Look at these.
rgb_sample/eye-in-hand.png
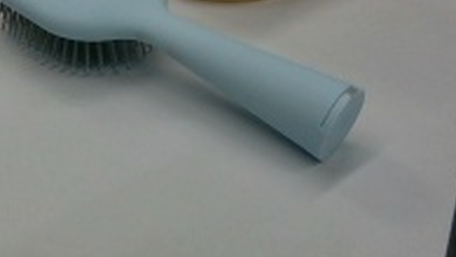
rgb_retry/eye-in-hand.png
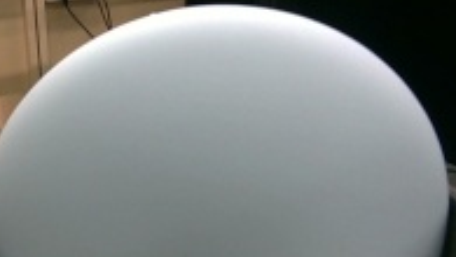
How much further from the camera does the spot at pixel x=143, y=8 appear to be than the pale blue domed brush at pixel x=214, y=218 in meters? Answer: 1.594
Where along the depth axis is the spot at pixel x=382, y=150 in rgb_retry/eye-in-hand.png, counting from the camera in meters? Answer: 0.078
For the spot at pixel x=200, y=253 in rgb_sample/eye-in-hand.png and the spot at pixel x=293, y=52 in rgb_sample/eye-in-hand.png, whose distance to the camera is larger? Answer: spot at pixel x=293, y=52 in rgb_sample/eye-in-hand.png
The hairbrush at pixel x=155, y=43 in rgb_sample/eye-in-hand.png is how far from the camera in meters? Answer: 0.236
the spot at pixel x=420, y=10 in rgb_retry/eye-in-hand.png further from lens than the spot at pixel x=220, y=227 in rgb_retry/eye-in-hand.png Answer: Yes.
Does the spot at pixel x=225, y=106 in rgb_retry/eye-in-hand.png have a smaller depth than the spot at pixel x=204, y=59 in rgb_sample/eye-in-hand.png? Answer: Yes.
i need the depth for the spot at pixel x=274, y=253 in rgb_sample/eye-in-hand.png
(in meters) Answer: 0.175
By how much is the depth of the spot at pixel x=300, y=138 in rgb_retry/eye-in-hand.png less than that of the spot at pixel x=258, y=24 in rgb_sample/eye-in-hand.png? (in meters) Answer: 0.229
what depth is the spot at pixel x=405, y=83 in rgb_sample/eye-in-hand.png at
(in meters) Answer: 0.259
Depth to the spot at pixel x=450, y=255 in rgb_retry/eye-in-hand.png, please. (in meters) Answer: 0.088
